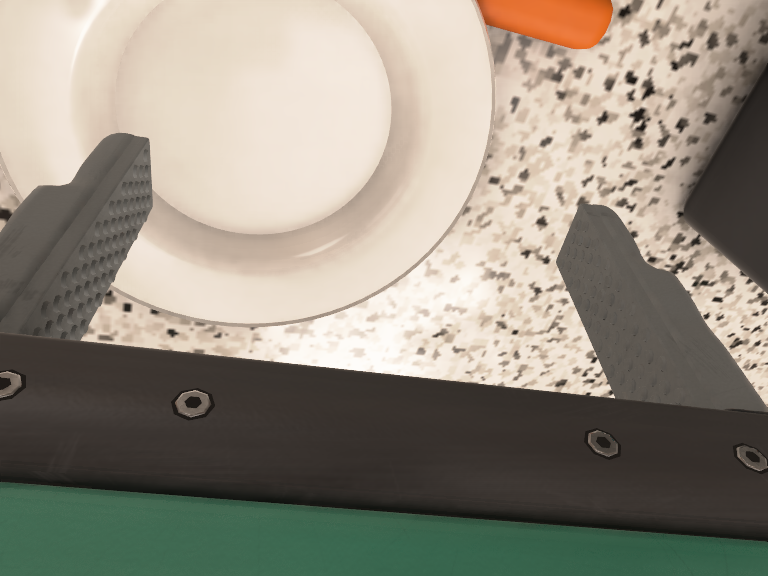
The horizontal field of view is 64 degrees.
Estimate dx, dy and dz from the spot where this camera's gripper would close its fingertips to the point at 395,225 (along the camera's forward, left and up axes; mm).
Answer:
(74, -9, 2)

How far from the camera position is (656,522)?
7.0cm

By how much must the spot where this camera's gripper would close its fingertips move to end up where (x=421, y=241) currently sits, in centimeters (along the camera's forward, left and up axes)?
(7.8, -1.9, -0.4)

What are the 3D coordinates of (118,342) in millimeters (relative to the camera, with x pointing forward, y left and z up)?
(266, 115, -24)

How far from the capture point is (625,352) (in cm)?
13.2

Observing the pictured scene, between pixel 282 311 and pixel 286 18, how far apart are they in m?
0.109

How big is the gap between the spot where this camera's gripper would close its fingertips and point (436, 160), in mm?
69

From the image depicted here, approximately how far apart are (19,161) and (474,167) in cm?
15.0

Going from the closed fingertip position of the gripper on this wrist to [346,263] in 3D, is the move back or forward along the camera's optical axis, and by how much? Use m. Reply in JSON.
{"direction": "forward", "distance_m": 0.080}

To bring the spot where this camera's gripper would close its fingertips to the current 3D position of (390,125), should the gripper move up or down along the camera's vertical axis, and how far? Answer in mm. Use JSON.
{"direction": "up", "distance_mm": 37}

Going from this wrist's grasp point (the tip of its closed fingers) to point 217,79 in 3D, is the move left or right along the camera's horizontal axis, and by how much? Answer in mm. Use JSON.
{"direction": "left", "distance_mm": 51}

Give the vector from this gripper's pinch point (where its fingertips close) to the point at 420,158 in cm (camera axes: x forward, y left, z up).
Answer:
(6.0, -1.7, 2.5)

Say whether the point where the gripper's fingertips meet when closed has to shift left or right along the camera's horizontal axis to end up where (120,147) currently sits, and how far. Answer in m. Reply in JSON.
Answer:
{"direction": "left", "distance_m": 0.057}

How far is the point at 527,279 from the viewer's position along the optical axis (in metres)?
0.295

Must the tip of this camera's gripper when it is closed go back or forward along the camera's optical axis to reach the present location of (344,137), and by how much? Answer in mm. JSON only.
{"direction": "forward", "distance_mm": 62}

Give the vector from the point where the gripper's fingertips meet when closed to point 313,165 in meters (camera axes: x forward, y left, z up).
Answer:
(0.066, 0.022, 0.023)

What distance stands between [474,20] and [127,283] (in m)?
0.150

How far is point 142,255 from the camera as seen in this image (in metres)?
0.222

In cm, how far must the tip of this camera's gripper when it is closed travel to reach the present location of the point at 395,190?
7.1

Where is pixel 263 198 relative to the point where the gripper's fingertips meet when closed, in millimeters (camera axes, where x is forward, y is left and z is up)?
(70, 42, 12)
